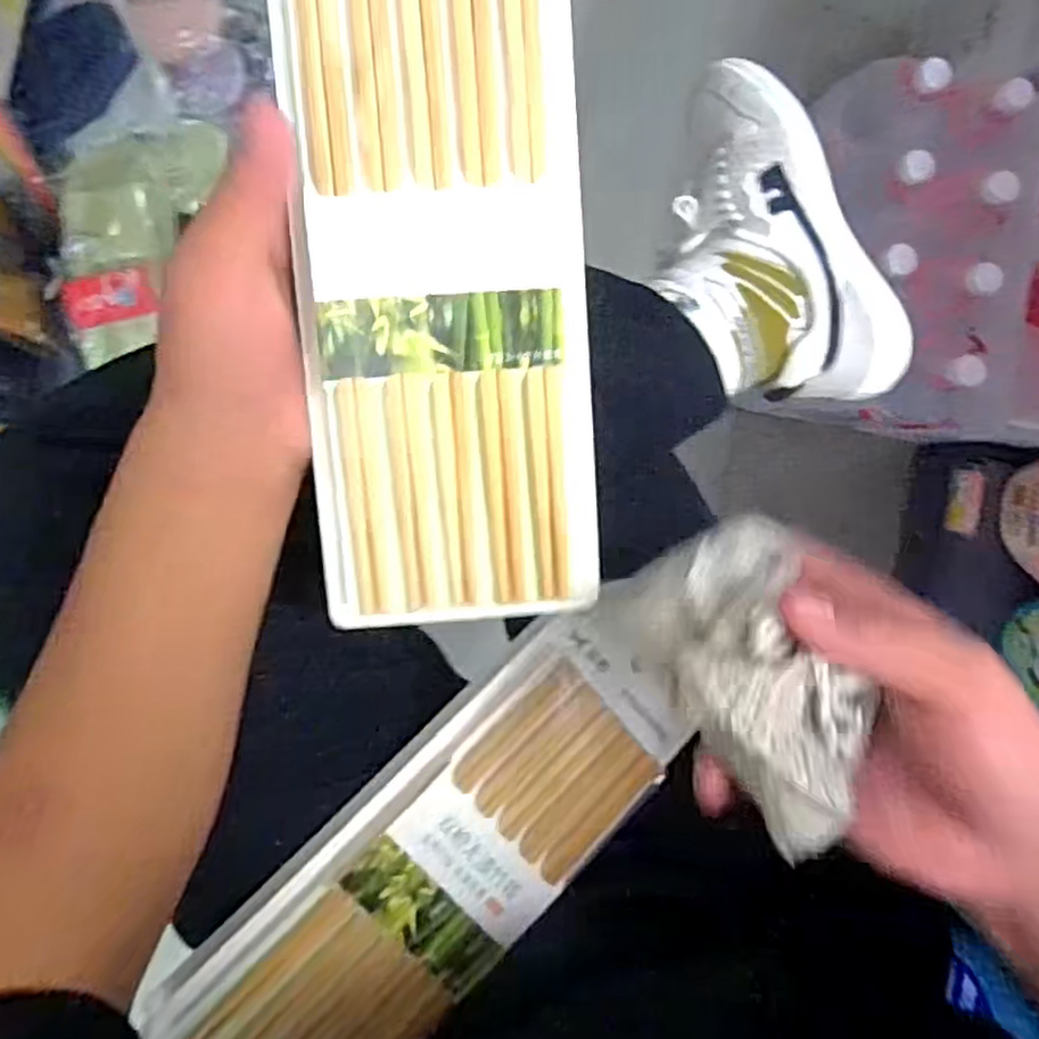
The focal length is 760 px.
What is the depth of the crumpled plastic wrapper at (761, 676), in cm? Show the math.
Edges: (660, 559), (845, 839)
True size: about 11.7 cm
Size in the image = sqrt((845 - 660)^2 + (839 - 559)^2) = 336 px
Distance from the camera = focal length * true size / size in the image = 760 * 11.7 / 336 = 26.5 cm
